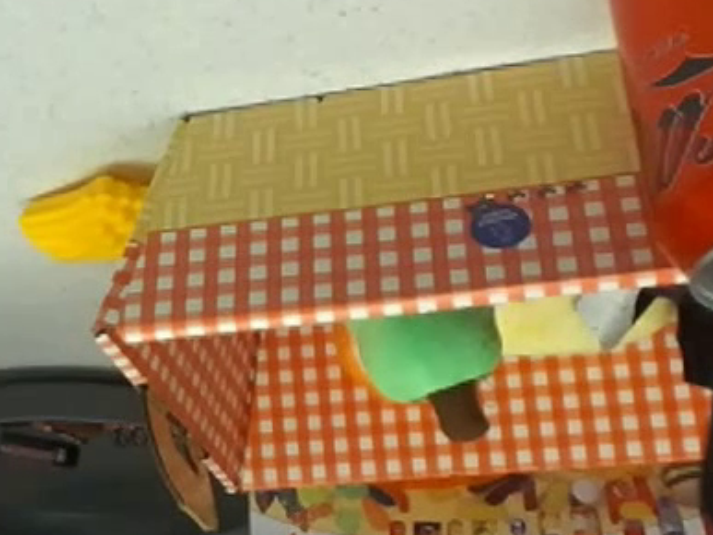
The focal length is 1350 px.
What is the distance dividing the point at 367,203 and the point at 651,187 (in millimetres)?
104

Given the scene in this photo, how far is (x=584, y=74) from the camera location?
488 millimetres

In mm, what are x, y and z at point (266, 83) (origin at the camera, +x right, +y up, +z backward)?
(-33, 67, -497)

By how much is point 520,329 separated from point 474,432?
2.13 inches

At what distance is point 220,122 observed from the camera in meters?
0.505

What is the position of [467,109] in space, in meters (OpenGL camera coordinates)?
(0.037, 0.055, -0.487)

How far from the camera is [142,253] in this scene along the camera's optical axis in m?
0.464

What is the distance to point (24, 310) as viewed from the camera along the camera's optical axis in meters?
0.660

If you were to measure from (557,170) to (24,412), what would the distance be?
38.7 centimetres

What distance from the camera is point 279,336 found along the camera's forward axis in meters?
0.617

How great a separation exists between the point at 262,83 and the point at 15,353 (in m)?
0.280

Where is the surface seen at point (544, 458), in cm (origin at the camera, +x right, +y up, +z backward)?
(7.4, -7.8, -58.9)

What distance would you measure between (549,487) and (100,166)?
26.9 cm

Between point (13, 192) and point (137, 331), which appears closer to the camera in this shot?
point (137, 331)

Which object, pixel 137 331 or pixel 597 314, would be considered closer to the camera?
pixel 137 331

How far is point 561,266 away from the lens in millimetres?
434

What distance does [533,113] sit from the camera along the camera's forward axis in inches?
18.86

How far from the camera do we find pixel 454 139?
478mm

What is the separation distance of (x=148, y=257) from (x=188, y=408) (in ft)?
0.299

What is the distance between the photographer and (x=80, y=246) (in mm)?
562
